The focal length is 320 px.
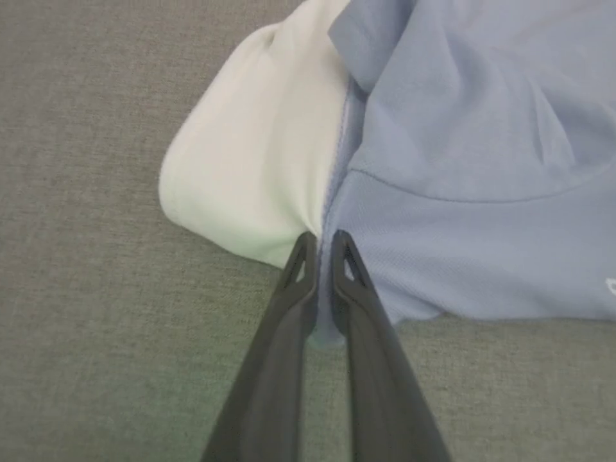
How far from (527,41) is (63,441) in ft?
0.925

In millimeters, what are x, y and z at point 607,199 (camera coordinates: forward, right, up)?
(126, 127, 13)

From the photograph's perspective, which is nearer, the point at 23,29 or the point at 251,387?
the point at 251,387

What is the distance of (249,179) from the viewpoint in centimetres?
11.9

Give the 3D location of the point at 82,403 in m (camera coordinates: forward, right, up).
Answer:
(0.112, -0.081, -0.062)

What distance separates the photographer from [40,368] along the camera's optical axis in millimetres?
113

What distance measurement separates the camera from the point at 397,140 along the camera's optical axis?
0.379 feet

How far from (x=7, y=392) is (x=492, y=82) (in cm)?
22.3

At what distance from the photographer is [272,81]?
0.137 m

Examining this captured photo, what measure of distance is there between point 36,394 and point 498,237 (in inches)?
7.11

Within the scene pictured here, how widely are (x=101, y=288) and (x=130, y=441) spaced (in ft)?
0.186

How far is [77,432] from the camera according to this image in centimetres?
10.9

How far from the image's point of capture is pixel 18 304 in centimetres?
11.9

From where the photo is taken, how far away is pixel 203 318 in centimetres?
12.3

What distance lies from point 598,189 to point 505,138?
4.7cm

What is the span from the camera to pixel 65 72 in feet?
0.518

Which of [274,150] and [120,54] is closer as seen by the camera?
[274,150]

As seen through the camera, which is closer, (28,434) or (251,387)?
(251,387)

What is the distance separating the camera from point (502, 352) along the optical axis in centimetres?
12.4

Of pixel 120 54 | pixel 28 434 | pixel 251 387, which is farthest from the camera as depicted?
pixel 120 54

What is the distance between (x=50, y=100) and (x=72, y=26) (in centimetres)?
5.6

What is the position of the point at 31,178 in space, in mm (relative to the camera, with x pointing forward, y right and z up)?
(136, -124, 23)

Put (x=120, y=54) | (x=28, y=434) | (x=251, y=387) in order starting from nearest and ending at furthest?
(x=251, y=387)
(x=28, y=434)
(x=120, y=54)
